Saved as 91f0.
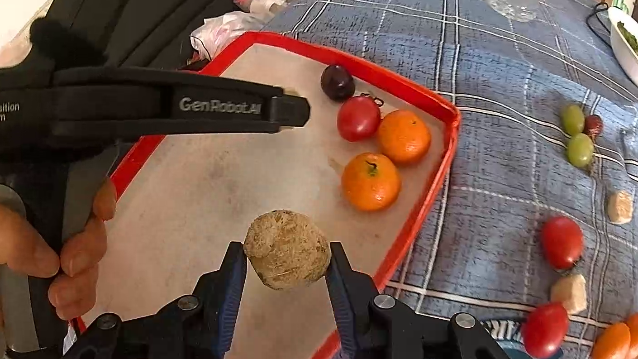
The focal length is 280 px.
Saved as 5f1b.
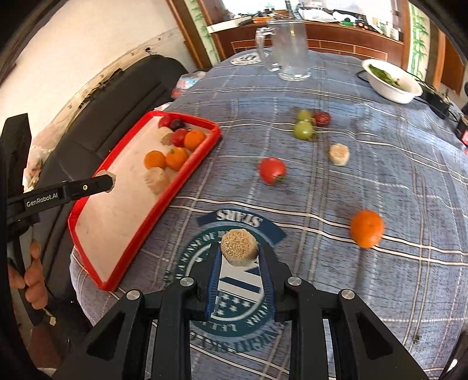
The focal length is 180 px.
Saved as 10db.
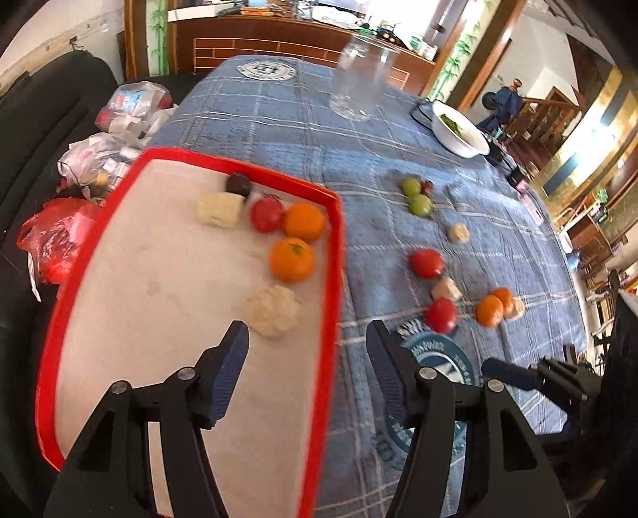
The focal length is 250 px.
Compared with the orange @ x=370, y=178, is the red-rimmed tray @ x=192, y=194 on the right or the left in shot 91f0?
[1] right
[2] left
[2] left
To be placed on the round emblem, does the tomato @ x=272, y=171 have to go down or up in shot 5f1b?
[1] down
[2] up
[1] down
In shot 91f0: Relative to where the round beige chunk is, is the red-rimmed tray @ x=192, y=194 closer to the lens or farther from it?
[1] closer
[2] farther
[2] farther
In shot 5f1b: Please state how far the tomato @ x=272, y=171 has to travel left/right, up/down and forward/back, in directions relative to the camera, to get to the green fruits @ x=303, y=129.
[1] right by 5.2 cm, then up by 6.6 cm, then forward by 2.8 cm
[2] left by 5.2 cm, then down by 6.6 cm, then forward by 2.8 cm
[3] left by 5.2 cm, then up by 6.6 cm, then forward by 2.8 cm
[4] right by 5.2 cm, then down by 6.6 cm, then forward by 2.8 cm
[1] right by 5.2 cm, then up by 6.6 cm, then forward by 2.8 cm
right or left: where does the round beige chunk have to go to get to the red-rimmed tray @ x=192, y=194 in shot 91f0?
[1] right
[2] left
[2] left
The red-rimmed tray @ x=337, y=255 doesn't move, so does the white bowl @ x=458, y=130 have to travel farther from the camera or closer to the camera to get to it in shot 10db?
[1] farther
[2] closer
[2] closer
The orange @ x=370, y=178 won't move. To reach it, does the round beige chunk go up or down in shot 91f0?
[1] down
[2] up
[2] up
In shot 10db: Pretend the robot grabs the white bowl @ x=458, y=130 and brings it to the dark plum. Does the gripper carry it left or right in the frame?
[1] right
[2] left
[2] left
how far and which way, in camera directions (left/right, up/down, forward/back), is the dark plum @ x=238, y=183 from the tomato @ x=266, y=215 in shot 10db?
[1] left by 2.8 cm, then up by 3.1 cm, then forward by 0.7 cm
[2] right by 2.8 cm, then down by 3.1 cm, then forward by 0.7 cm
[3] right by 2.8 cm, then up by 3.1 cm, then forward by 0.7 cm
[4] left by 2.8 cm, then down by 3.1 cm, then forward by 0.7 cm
[1] left by 2.8 cm, then up by 3.1 cm, then forward by 0.7 cm
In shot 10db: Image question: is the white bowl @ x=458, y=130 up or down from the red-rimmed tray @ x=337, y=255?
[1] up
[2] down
[1] up
